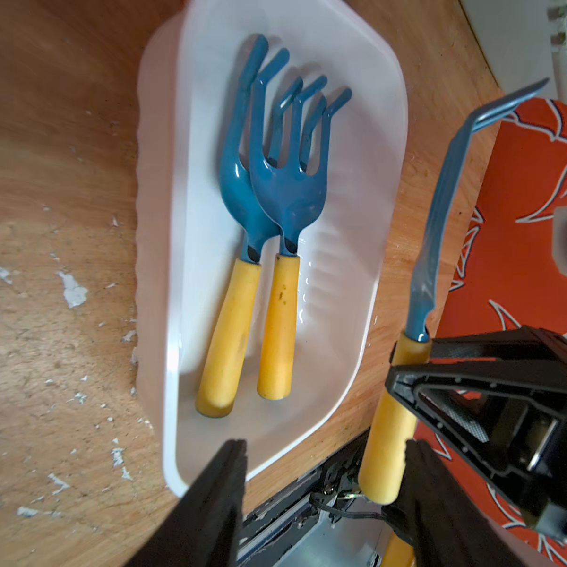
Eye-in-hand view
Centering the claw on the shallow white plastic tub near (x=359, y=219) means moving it 2.9cm right and 1.3cm up.
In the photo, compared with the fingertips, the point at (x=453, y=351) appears higher.
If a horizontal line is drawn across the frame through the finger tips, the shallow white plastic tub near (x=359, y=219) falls above it.
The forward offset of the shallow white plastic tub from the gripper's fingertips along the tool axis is 17.5cm.
